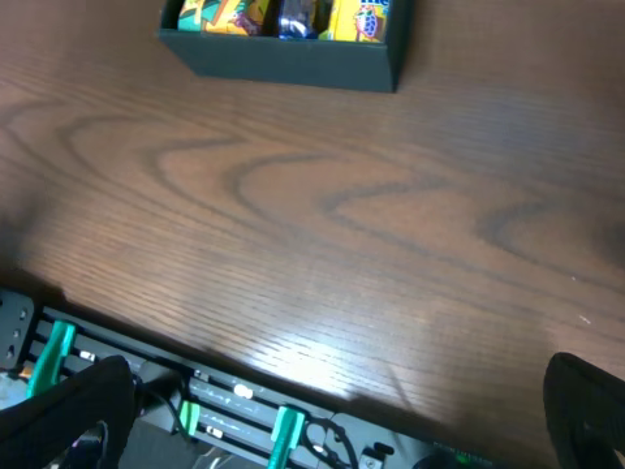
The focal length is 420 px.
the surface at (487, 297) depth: 33.7 centimetres
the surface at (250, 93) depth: 41.7 centimetres
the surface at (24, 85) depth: 49.1 centimetres
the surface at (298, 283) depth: 37.8 centimetres
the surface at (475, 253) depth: 34.4 centimetres
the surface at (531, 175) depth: 34.2 centimetres
